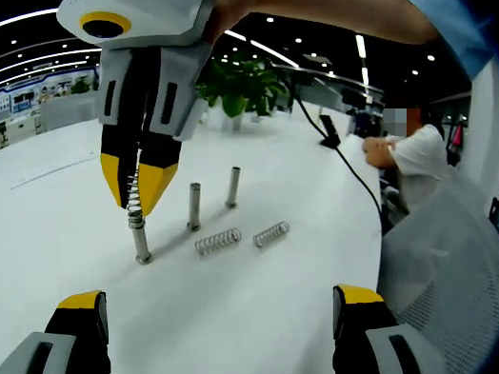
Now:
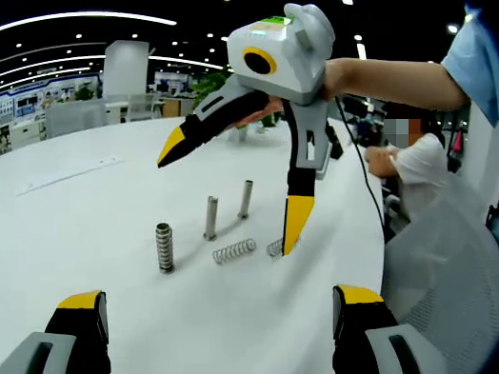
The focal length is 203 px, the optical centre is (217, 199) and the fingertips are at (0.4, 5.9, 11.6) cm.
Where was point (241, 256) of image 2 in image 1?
[225, 247]
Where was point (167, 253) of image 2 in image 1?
[143, 243]
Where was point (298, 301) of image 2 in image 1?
[290, 295]
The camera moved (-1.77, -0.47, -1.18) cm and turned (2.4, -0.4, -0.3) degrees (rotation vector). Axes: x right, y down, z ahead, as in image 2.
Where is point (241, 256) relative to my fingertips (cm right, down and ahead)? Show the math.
Same point in image 1: (225, 247)
Lens distortion: small
With the camera's turn undone = (225, 247) rotated by (-2.4, 0.4, 0.3) degrees = (226, 256)
Shift in x = 226 - 241 = -15 px
Pixels from centre = 226 - 217 = 9 px
Depth = (focal length · move right - pixels from centre · move ahead) / shift = (203 · (-1.77) - 9 · (-1.18)) / (-15) = (-359.31 - (-10.62)) / (-15) = -348.69 / (-15) = 23.2 cm
Right of the camera ≈ 2.9 cm
Down from the camera ≈ 6.8 cm
Offset = (right, down, depth) - fingertips = (2.9, 6.8, 23.2) - (0.4, 5.9, 11.6) = (2.5, 0.9, 11.6) cm
Would closing now pinch that exact spot? no
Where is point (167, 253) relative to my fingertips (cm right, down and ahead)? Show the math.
Same point in image 1: (143, 243)
Lens distortion: too large to triangulate
Depth by eye ≈ 19.0 cm
Right of the camera ≈ -4.9 cm
Down from the camera ≈ 5.3 cm
Offset = (right, down, depth) - fingertips = (-4.9, 5.3, 19.0) - (0.4, 5.9, 11.6) = (-5.3, -0.6, 7.4) cm
Would closing now pinch that exact spot? no
